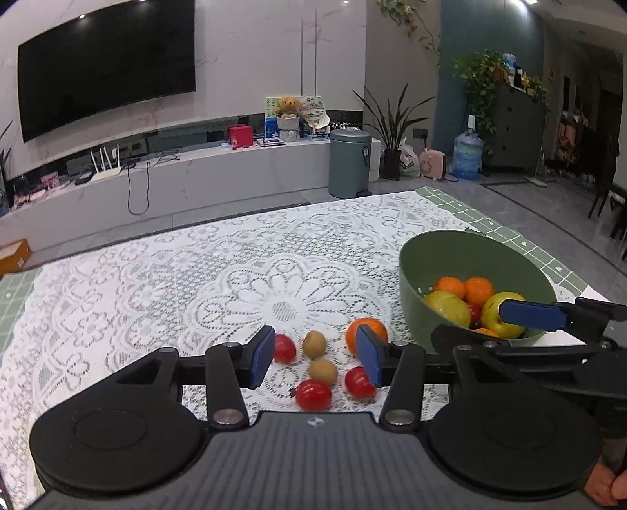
Looking at this photo, what's the depth of the surface at (198,189)? No need to be exact. -> 5 ft.
By what amount is the surface at (549,141) deeper than the surface at (409,135)? No need to be exact. -> 2 ft.
Where along the depth axis is the surface at (423,108), counting from the camera? No need to be exact. -> 7 ft.
In the actual world, the surface at (198,189) is how far from the surface at (423,108)? No need to be exact. -> 6 ft.
Depth to the surface at (437,145), please. No need to be exact. -> 8 ft.
is the surface at (161,466) further away than 0.3 ft from cam
(Y/N) -> N.
